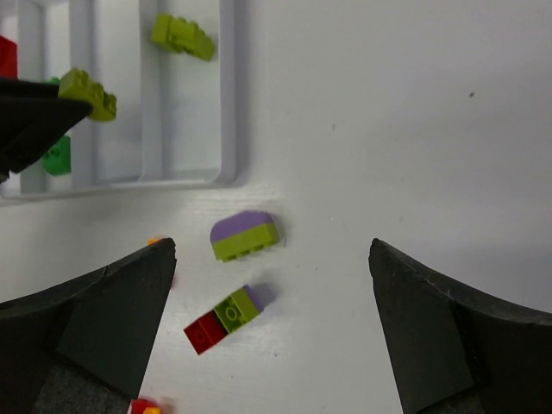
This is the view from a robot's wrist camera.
- Would panning the wrist camera slightly right bring the white plastic divided tray at (171, 134) nearer the image centre?
- no
- Which half of the picture (right or left) would you mask so that the lime brick at (78, 86) stays visible?
- right
- Scanning the image right to left, which of the green brick at (236, 310) or the lime brick at (78, 86) would the arm reach last?
- the lime brick
